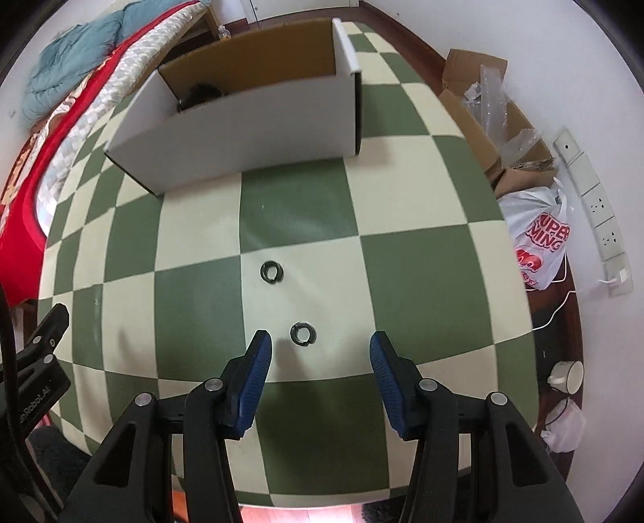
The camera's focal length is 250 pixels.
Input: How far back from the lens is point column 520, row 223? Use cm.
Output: Roughly 43.3 cm.
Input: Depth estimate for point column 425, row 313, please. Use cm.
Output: Roughly 13.4 cm.
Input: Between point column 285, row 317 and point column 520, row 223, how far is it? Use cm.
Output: Roughly 58.8 cm.
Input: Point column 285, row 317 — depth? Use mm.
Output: Roughly 143 mm.
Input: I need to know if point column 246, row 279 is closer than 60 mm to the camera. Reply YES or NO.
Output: NO.
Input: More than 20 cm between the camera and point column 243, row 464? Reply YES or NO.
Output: NO.
